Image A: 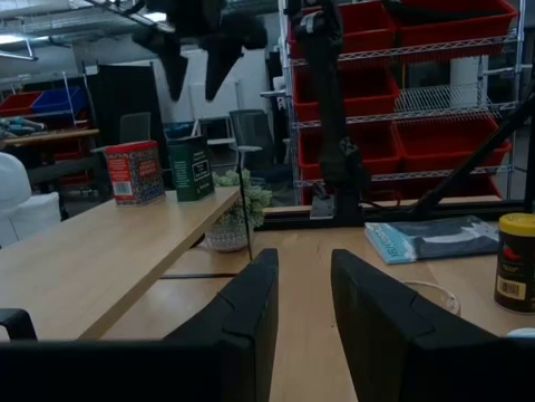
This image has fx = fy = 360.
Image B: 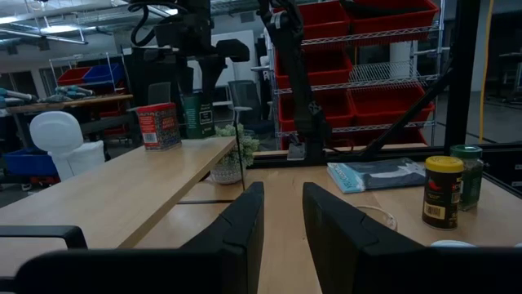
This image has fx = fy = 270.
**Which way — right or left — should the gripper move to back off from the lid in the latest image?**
Left

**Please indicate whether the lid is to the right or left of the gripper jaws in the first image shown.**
Right

